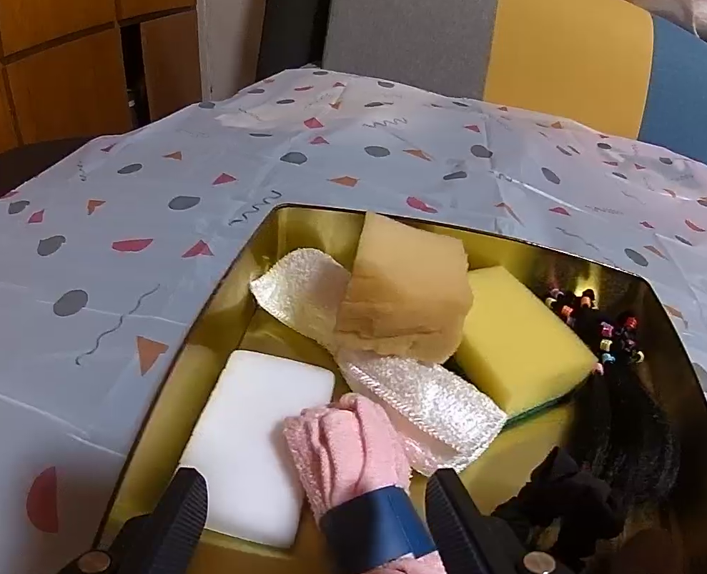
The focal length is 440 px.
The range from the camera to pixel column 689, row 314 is 0.348 meters.
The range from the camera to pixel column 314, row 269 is 0.270 meters.
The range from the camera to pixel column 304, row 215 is 0.295 meters.
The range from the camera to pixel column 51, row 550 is 0.143 meters.
